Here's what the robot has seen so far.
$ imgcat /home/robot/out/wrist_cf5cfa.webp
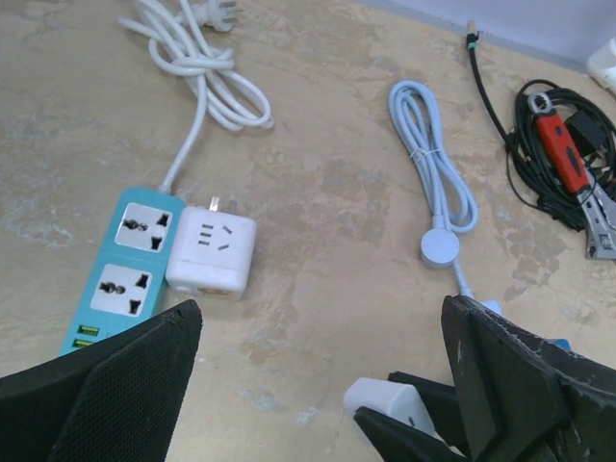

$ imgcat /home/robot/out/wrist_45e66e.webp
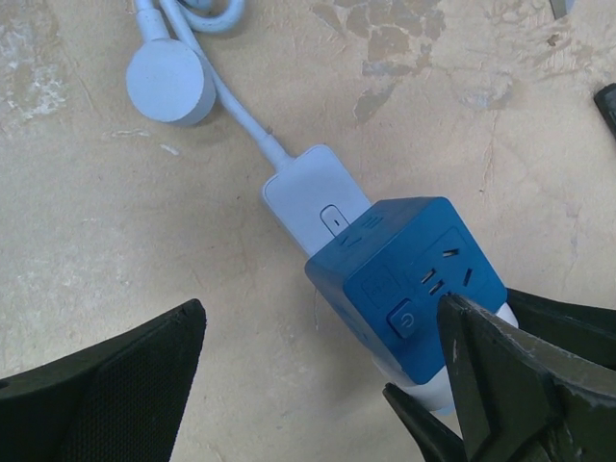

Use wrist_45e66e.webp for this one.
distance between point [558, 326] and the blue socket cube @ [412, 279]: 7.4 centimeters
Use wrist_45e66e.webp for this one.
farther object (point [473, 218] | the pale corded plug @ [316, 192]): Point [473, 218]
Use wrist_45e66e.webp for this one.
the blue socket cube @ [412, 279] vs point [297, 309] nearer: The blue socket cube @ [412, 279]
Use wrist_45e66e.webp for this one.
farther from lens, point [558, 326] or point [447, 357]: Point [558, 326]
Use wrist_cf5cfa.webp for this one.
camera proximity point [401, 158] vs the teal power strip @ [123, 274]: The teal power strip @ [123, 274]
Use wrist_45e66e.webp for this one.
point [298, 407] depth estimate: 24.5 centimeters
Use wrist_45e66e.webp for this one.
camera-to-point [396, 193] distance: 25.4 centimeters
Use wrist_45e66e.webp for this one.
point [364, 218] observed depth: 20.8 centimeters
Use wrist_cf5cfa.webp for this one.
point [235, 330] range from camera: 35.0 centimeters
